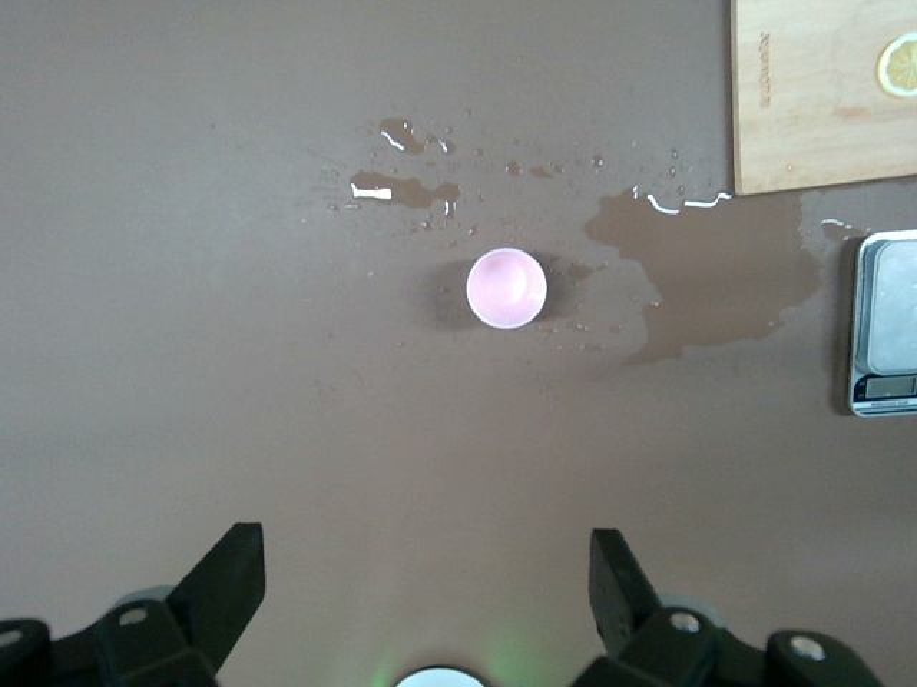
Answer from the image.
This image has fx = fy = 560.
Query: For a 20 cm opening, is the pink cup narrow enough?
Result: yes
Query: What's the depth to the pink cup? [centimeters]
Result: about 56.4 cm
